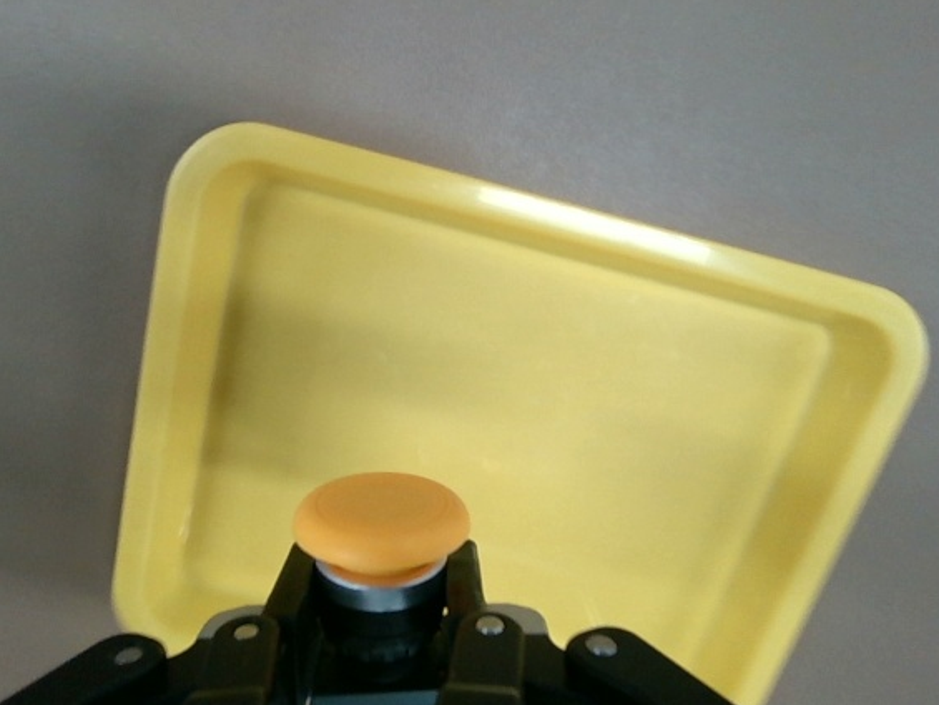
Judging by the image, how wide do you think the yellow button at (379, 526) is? Around 3.9 centimetres, I'd say.
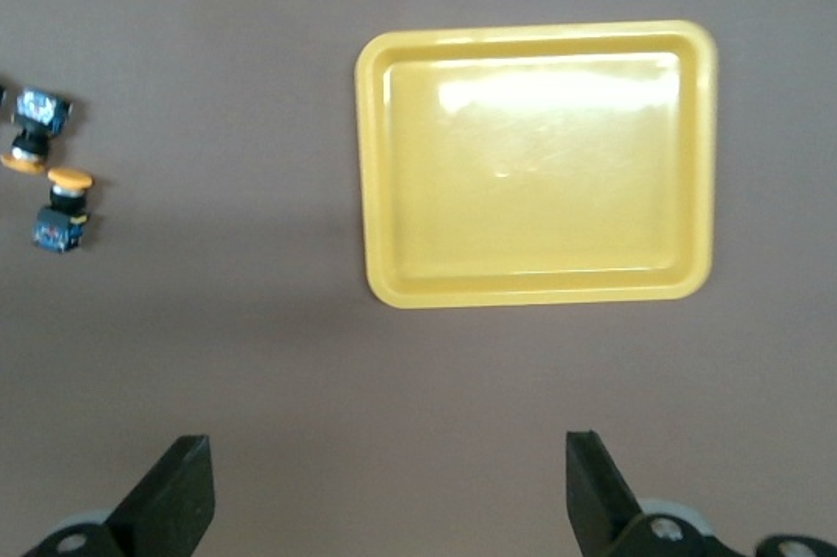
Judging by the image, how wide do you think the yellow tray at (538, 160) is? Around 33.5 centimetres, I'd say.
